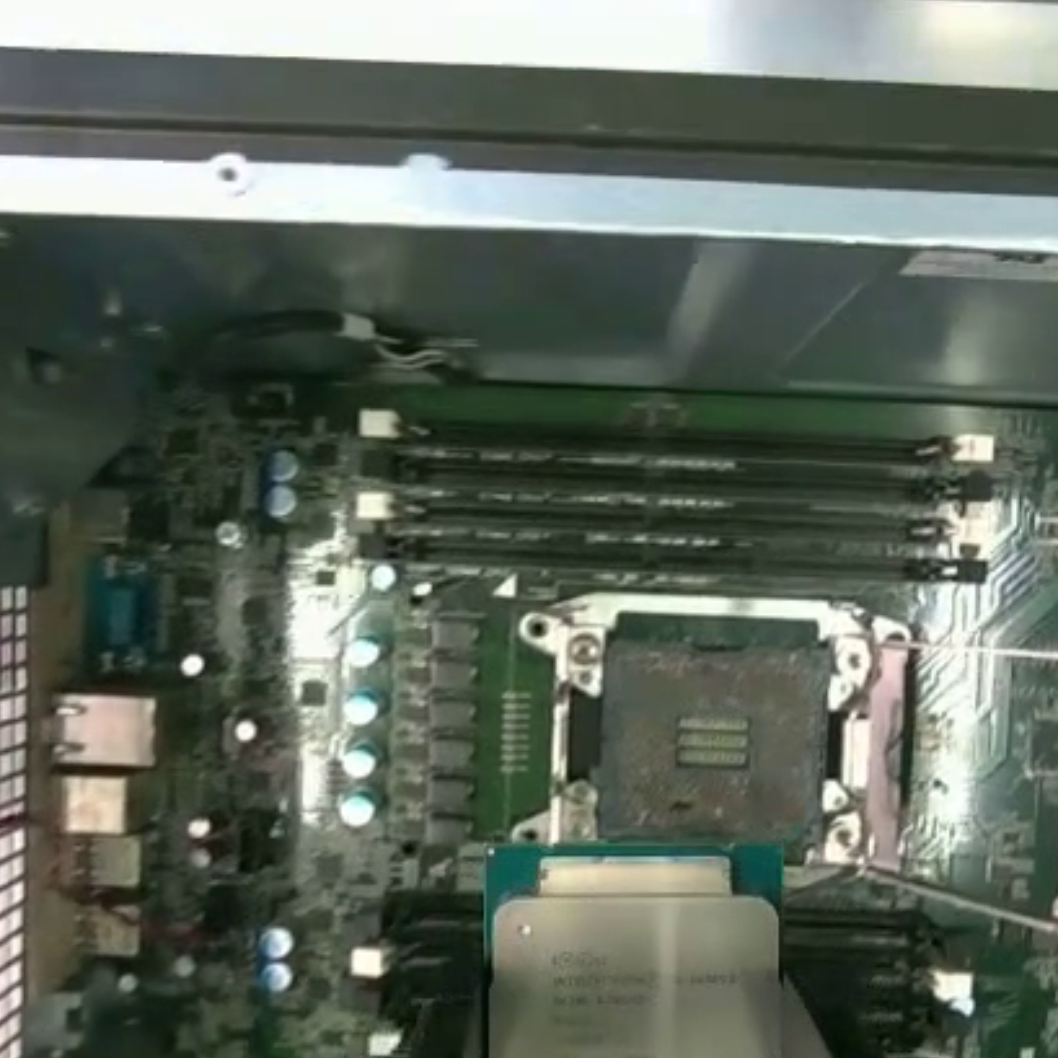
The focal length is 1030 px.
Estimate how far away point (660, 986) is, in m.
0.153
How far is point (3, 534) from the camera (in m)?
0.221
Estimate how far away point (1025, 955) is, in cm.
27.7
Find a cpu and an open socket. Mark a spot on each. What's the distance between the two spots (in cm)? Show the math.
Cpu: at (635, 1017), depth ≈ 15.3 cm
Open socket: at (694, 730), depth ≈ 27.2 cm
Gap across the image ≈ 3.7 cm
Depth gap = 27.2 − 15.3 = 11.9 cm
Total distance = √(gap across the image² + depth gap²) = √(3.7² + 11.9²) = 12.5 cm
